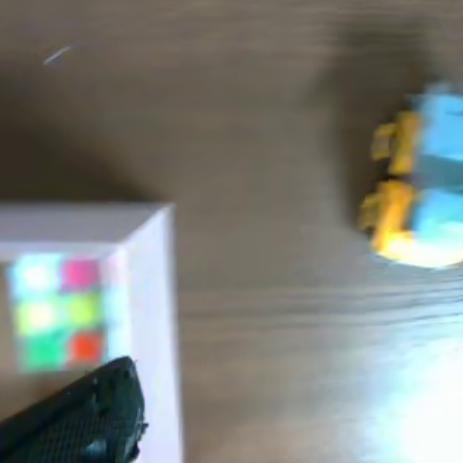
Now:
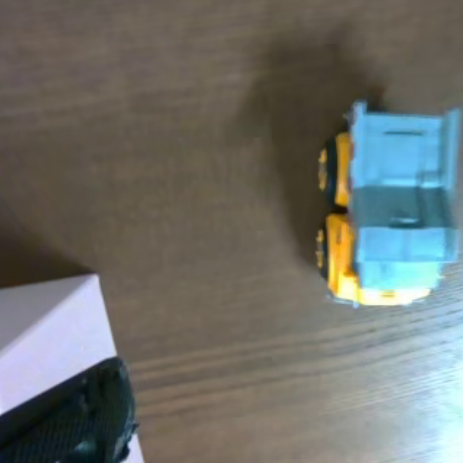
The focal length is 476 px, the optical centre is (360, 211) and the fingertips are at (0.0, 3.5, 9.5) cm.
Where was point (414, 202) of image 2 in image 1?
out of view
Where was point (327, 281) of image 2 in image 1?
[371, 239]
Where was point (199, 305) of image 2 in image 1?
[254, 248]
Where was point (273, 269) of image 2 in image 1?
[323, 224]
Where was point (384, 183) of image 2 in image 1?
[448, 155]
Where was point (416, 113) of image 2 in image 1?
out of view
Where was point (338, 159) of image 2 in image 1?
[399, 133]
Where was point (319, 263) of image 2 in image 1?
[364, 224]
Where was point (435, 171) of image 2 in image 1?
out of view
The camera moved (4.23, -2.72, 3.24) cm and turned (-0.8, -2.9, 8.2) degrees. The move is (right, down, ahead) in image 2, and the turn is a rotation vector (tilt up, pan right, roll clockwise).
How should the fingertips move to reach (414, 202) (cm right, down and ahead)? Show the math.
Match in image 1: out of view, so can't triangulate
Estimated depth ≈ 20.9 cm
Right of the camera = (x - centre x) * depth / focal length = (414 - 360) * 20.9 / 476 = 2.4 cm
Down from the camera = (y - centre y) * depth / focal length = (202 - 211) * 20.9 / 476 = -0.4 cm
Offset = (right, down, depth) - fingertips = (2.4, -0.4, 20.9) - (0.0, 3.5, 9.5) = (2.4, -3.9, 11.4) cm
If I closed now, would that point be between the fingertips? no
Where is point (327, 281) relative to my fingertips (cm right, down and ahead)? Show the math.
Match in image 1: (371, 239)
Lens distortion: small
With the camera's turn undone = (371, 239) rotated by (0.8, 2.9, -8.2) degrees = (398, 229)
Shift in x = 398 - 327 = 71 px
Pixels from centre = 398 - 360 = 38 px
Depth = (focal length * move right - pixels from centre * move ahead) / shift = (476 * 4.23 - 38 * 3.24) / 71 = (2013.48 - 123.12) / 71 = 1890.36 / 71 = 26.6 cm
Right of the camera = (x - centre x) * depth / focal length = (327 - 360) * 26.6 / 476 = -1.8 cm
Down from the camera = (y - centre y) * depth / focal length = (281 - 211) * 26.6 / 476 = 3.9 cm
Offset = (right, down, depth) - fingertips = (-1.8, 3.9, 26.6) - (0.0, 3.5, 9.5) = (-1.8, 0.4, 17.1) cm
If I closed now, would that point be between the fingertips? no
